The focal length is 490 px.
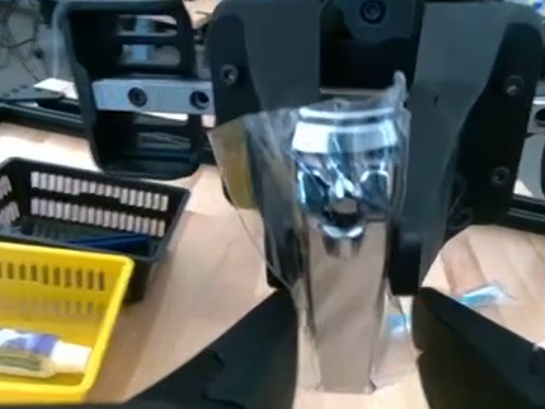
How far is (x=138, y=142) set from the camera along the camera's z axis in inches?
7.27

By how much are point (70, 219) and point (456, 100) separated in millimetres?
407

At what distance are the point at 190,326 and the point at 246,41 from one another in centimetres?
27.7

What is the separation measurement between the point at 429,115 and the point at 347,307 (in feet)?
0.15

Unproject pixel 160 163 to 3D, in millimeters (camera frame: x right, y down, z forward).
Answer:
(-39, -14, 180)

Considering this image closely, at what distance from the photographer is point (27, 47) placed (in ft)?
11.22

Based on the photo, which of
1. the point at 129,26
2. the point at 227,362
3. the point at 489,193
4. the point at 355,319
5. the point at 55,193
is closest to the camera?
the point at 227,362

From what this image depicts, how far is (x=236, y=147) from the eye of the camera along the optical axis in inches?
3.85

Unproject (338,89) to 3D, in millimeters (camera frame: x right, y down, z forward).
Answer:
(21, -35, 152)

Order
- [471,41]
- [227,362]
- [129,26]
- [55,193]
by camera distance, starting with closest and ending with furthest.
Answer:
[227,362] → [471,41] → [129,26] → [55,193]

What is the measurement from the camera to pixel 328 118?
84mm

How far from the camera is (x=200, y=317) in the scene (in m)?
0.38

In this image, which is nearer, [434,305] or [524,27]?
[434,305]

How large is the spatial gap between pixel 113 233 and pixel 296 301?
38.0 cm

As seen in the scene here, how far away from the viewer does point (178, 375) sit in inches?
2.66

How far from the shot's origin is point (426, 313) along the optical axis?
90 mm

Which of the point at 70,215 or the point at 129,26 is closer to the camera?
the point at 129,26

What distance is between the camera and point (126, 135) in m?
0.18

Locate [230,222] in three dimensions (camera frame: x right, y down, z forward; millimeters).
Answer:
(-42, 19, 502)

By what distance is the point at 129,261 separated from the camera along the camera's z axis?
32.9 cm

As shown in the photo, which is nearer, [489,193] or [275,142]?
[275,142]

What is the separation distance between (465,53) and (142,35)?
10.6cm
